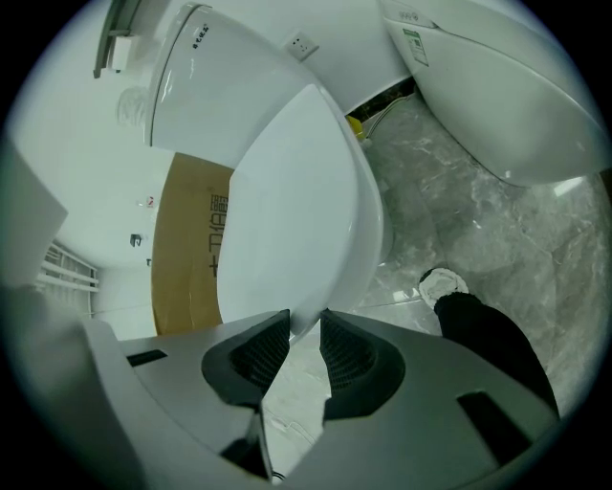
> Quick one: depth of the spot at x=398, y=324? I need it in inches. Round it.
The depth is 17 in.
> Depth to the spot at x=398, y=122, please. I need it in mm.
450 mm from the camera.
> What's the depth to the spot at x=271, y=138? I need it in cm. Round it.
Roughly 23 cm.
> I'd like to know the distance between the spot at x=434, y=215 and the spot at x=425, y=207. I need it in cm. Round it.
Around 4 cm, point to point.
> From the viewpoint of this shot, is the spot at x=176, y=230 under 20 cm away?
no
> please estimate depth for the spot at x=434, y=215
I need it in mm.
It's roughly 382 mm from the lens.
